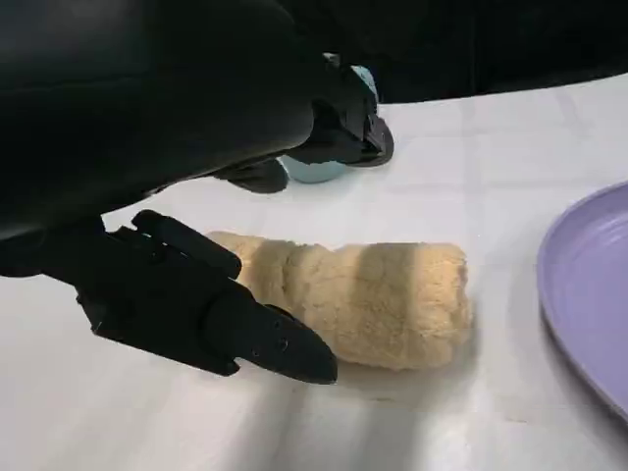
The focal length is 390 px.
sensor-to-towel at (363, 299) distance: 18.2 centimeters
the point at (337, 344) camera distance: 18.9 centimeters
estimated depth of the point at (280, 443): 19.5 centimeters
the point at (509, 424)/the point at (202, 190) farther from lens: the point at (202, 190)
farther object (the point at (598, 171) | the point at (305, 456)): the point at (598, 171)
